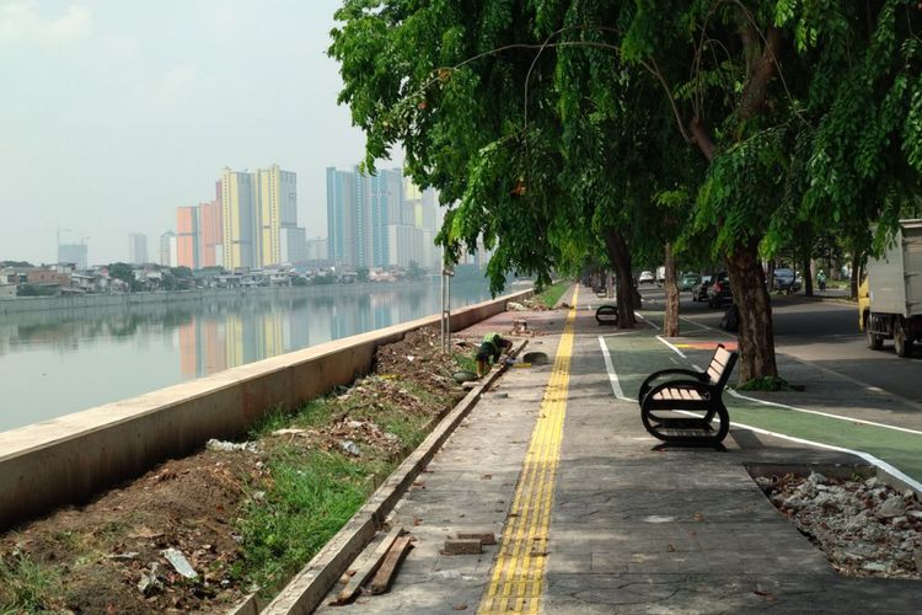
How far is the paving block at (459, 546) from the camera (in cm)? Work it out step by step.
Edge pixels: (442, 547), (482, 546)
Real size ≈ 28.8 cm
Apparent size = √((482 - 442)² + (547 - 546)²) = 40 px
Focal length ≈ 1020 px
Depth = focal length · real size / apparent size = 1020 · 28.8 / 40 = 734.4 cm
